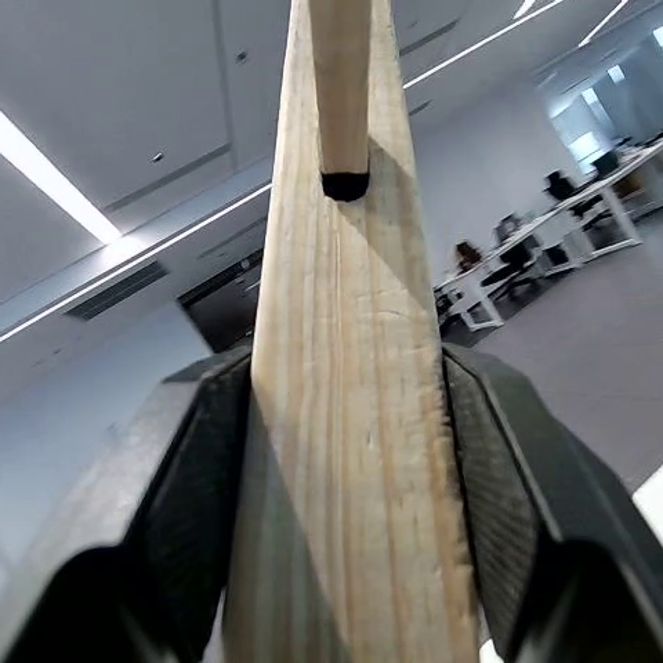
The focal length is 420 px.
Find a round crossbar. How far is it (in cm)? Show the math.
Pixel: (341, 83)
Edges: (316, 100), (368, 100)
Size in the image = 368 - 316 = 52 px
Real size ≈ 1.1 cm
Distance from the camera = focal length · real size / size in the image = 420 · 1.1 / 52 = 8.9 cm
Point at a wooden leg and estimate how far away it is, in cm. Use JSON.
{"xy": [344, 413], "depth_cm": 8.4}
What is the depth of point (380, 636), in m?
0.07
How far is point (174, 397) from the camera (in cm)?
6.6
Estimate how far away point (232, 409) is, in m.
0.08
